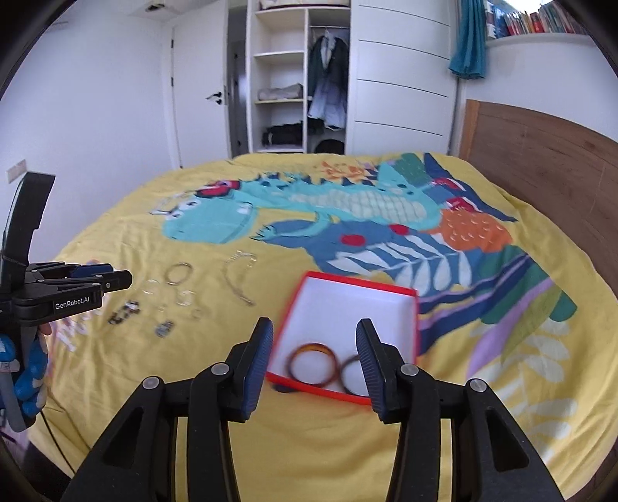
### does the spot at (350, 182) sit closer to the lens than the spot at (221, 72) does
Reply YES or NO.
YES

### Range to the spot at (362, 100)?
1.238 m

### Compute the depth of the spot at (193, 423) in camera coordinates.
0.046 m

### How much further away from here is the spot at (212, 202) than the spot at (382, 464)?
0.557 m

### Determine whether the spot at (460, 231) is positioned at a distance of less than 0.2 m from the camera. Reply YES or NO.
NO

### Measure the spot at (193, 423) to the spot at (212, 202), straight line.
0.828 m

